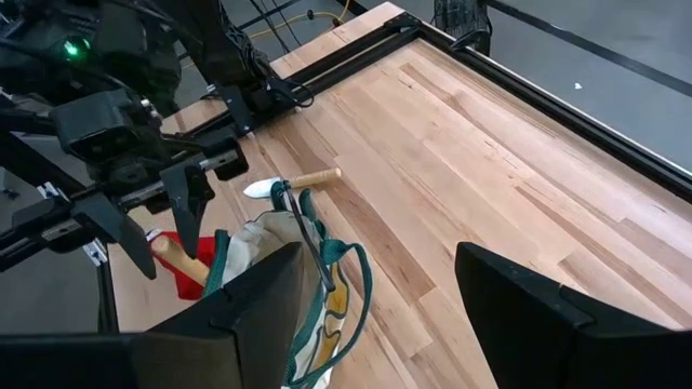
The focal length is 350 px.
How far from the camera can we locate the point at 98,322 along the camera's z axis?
520mm

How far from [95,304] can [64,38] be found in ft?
1.508

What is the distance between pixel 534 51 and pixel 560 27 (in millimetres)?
276

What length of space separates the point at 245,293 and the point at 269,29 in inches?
114.15

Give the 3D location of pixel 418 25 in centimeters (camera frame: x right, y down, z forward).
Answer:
(14.3, -36.7, 75.2)

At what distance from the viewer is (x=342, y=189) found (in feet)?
1.850

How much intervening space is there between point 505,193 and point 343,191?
242 millimetres

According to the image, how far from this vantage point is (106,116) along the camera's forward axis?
26.0cm

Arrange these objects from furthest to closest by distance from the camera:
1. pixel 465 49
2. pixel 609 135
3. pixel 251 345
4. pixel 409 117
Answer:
pixel 465 49 → pixel 409 117 → pixel 609 135 → pixel 251 345

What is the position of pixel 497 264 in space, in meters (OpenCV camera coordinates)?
(0.036, 0.017, 0.086)

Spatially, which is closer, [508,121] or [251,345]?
[251,345]

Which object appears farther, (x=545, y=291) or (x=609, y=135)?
(x=609, y=135)

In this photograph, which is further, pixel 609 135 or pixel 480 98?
pixel 480 98

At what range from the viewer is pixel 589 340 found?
5.5cm

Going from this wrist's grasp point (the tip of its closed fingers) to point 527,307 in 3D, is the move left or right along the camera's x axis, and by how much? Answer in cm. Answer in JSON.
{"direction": "right", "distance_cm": 2.5}

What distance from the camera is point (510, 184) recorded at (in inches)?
19.83

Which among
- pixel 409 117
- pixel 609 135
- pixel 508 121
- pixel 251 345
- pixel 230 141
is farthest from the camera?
pixel 409 117

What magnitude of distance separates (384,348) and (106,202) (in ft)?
1.066

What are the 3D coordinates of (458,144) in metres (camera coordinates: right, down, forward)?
(0.172, -0.082, 0.565)

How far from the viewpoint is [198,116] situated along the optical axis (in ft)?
2.483

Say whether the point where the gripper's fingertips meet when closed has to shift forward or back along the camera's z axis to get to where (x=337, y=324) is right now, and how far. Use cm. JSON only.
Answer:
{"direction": "forward", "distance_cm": 24.2}

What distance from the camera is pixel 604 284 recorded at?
0.402 meters

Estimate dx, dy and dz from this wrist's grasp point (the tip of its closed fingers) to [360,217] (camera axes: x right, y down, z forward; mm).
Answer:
(1, 16, 416)

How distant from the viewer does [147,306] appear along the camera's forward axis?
20.35 inches

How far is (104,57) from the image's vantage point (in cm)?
30.8

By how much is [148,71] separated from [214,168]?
121 mm

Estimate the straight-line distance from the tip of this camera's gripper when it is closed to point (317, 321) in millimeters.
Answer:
233
